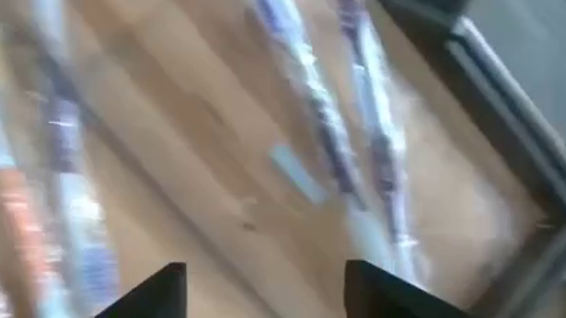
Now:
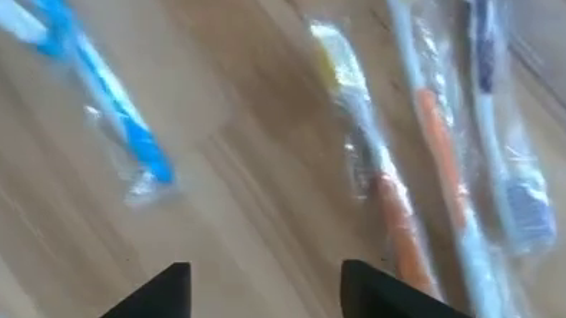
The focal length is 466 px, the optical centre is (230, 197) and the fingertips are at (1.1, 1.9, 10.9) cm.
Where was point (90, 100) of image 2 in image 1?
out of view
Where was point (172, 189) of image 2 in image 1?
out of view
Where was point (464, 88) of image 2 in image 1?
[42, 167]
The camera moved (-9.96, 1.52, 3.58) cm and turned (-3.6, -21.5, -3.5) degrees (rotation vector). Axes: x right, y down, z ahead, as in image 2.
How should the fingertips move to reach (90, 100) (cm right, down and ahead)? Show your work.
In image 1: out of view, so can't triangulate
Estimated depth ≈ 21.6 cm
Right of the camera = (x - centre x) · depth / focal length = (90 - 230) · 21.6 / 466 = -6.5 cm
Down from the camera = (y - centre y) · depth / focal length = (100 - 197) · 21.6 / 466 = -4.5 cm
From the fingertips = (right, down, depth) - fingertips = (-6.5, -4.5, 21.6) - (1.1, 1.9, 10.9) = (-7.6, -6.4, 10.7) cm
Between the fingers? no
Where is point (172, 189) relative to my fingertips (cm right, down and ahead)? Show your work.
In image 1: out of view, so can't triangulate
Estimated depth ≈ 21.0 cm
Right of the camera = (x - centre x) · depth / focal length = (172 - 230) · 21.0 / 466 = -2.6 cm
Down from the camera = (y - centre y) · depth / focal length = (189 - 197) · 21.0 / 466 = -0.4 cm
From the fingertips = (right, down, depth) - fingertips = (-2.6, -0.4, 21.0) - (1.1, 1.9, 10.9) = (-3.7, -2.3, 10.1) cm
Between the fingers? no
